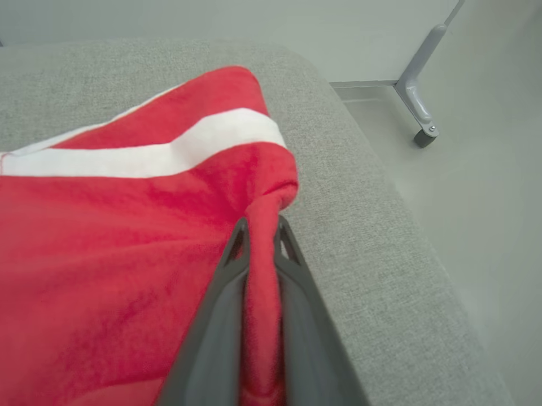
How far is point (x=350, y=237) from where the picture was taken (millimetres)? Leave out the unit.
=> 181
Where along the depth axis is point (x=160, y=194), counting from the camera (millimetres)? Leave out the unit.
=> 142
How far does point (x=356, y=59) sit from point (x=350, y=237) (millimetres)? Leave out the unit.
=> 690
